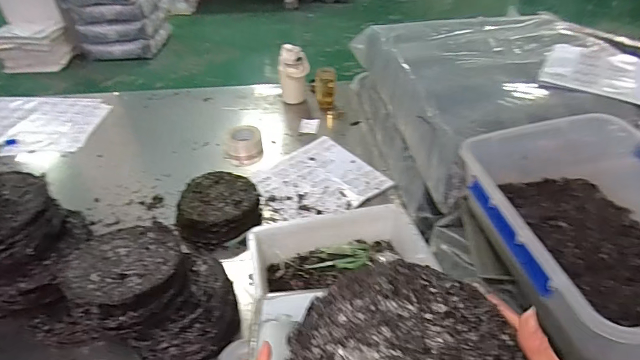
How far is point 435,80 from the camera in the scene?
39.57 inches

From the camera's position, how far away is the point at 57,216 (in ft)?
2.49

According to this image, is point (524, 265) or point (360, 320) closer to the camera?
point (360, 320)

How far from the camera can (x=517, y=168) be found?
78.2 centimetres

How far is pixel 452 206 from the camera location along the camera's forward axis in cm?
81.1

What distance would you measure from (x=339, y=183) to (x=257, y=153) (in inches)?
12.58

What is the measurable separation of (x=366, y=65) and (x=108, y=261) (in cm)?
107.2

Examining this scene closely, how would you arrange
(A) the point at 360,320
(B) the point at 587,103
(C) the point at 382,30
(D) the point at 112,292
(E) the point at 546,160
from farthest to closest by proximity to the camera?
(C) the point at 382,30, (B) the point at 587,103, (E) the point at 546,160, (D) the point at 112,292, (A) the point at 360,320

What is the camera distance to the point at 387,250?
90.7 cm

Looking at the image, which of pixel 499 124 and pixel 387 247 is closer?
pixel 499 124

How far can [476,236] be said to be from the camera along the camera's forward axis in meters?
0.72

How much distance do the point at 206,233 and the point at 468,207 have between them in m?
0.60

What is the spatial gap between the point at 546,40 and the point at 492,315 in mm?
1103

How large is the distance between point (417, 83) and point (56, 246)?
0.88m

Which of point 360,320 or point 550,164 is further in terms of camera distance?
point 550,164

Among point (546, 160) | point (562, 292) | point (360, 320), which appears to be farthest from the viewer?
point (546, 160)

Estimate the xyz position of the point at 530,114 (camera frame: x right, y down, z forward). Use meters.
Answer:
(0.454, -0.142, 0.835)

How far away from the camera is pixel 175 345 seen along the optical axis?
27.65 inches

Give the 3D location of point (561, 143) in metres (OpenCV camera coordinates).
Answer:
(0.484, -0.073, 0.775)

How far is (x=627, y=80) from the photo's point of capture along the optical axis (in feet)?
3.13

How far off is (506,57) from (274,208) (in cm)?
77.4

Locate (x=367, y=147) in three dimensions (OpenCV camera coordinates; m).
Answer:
(0.180, -0.123, 1.470)

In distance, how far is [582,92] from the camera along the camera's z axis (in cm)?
92.3
